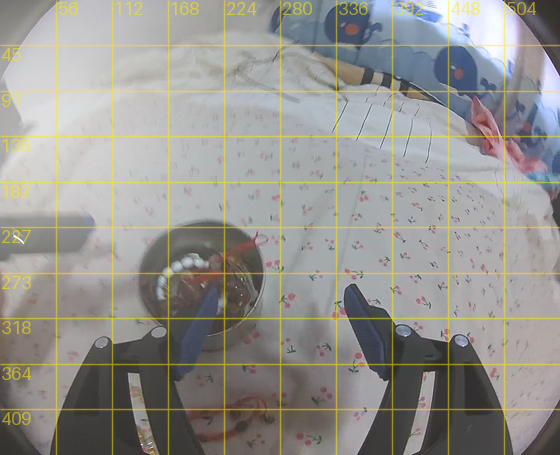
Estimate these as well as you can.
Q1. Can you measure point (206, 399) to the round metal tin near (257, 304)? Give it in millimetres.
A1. I get 83 millimeters.

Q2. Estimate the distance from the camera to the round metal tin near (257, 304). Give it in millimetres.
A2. 133 millimeters, roughly.

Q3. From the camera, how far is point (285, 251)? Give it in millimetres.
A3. 209 millimeters.

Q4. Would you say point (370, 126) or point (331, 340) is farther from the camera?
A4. The more distant is point (370, 126).

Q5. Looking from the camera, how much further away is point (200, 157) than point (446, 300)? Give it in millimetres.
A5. Approximately 115 millimeters.

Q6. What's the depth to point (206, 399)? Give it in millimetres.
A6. Estimated at 113 millimeters.

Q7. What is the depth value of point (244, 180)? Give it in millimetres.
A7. Close to 268 millimeters.

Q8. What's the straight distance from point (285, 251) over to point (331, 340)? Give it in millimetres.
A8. It comes to 96 millimeters.

